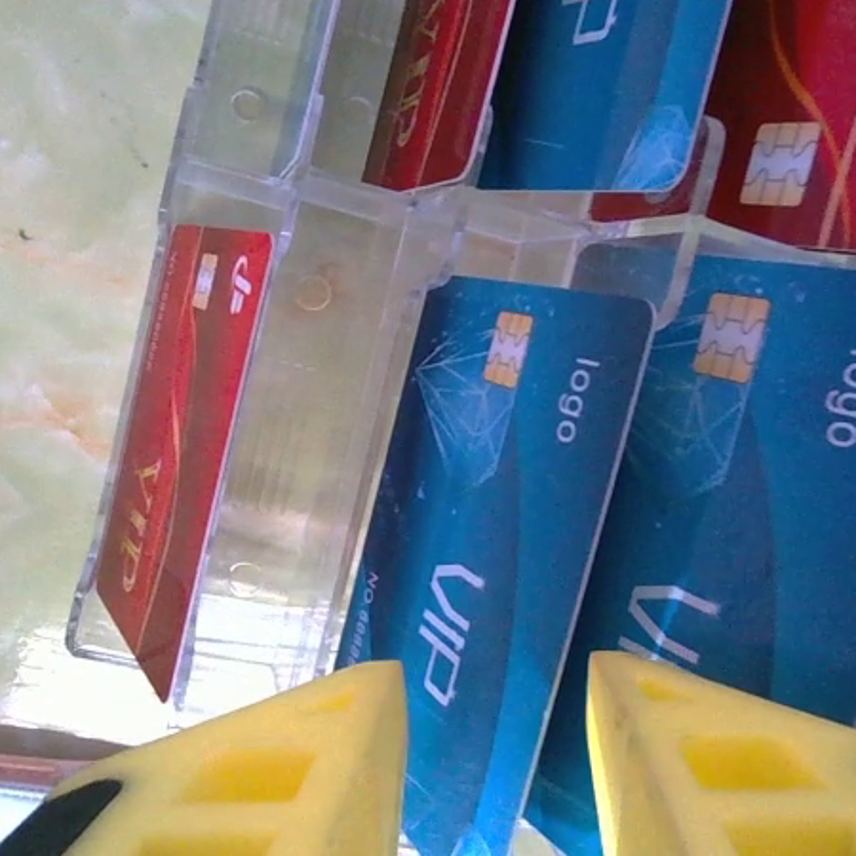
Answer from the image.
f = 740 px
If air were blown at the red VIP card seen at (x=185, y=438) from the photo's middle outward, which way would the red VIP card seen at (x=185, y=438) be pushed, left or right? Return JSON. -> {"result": "left"}
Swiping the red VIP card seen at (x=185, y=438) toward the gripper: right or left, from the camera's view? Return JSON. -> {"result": "right"}
